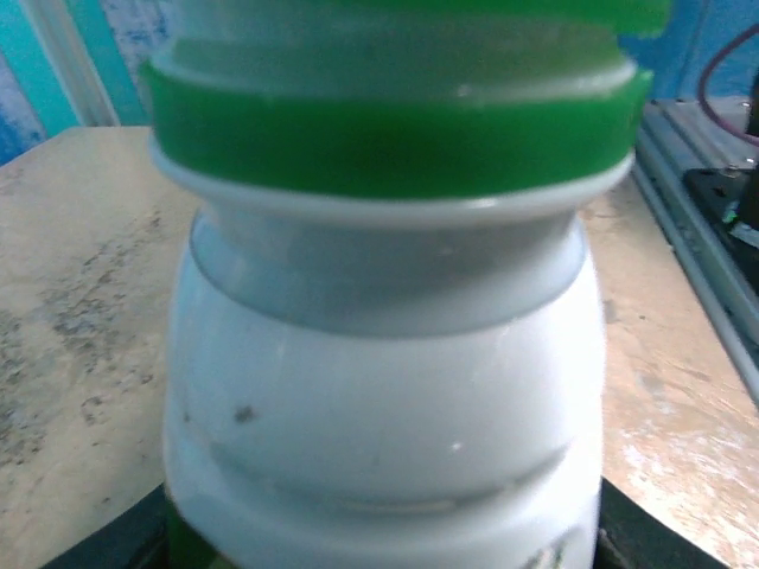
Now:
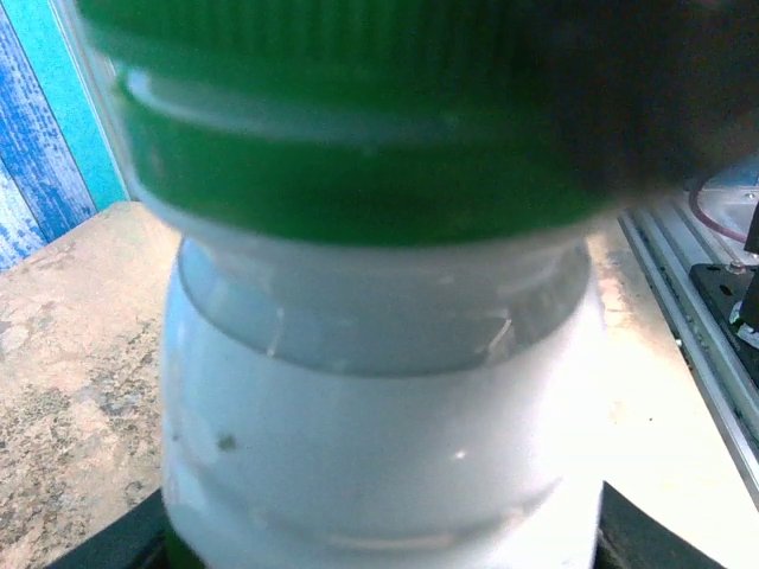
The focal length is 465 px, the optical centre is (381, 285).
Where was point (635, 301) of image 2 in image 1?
[625, 207]
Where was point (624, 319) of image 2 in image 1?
[615, 224]
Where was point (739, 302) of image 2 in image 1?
[734, 202]
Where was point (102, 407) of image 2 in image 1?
[56, 327]
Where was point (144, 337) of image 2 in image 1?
[101, 258]
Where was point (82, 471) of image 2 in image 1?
[35, 389]
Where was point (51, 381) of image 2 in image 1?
[0, 304]
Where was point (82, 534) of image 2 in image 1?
[35, 451]
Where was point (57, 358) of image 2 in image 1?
[5, 282]
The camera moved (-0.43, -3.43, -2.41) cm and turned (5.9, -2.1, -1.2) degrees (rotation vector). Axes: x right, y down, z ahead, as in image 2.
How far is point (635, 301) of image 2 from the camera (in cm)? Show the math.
Match in image 1: (625, 207)
Lens distortion: small
With the camera's turn undone = (625, 207) rotated by (-5.9, 2.1, 1.2) degrees = (645, 260)
Disparity in y = 260 − 301 = -41 px
Pixels from centre = 260 − 285 = -25 px
Depth = (focal length × move down − pixels from centre × move ahead) / disparity = (465 × (-3.43) − (-25) × (-2.41)) / (-41) = (-1594.95 − 60.25) / (-41) = -1655.2 / (-41) = 40.4 cm
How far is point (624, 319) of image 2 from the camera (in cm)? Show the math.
Match in image 1: (615, 224)
Lens distortion: small
With the camera's turn undone = (615, 224) rotated by (-5.9, 2.1, 1.2) degrees = (636, 277)
Disparity in y = 277 − 319 = -42 px
Pixels from centre = 277 − 285 = -8 px
Depth = (focal length × move down − pixels from centre × move ahead) / disparity = (465 × (-3.43) − (-8) × (-2.41)) / (-42) = (-1594.95 − 19.28) / (-42) = -1614.23 / (-42) = 38.4 cm
